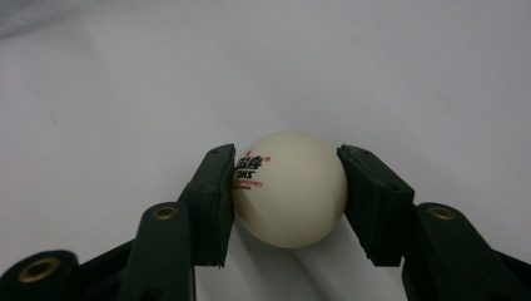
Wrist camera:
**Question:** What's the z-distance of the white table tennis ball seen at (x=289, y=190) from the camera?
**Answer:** The camera is separated from the white table tennis ball seen at (x=289, y=190) by 66 millimetres.

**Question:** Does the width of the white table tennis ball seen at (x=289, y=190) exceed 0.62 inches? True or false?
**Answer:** True.

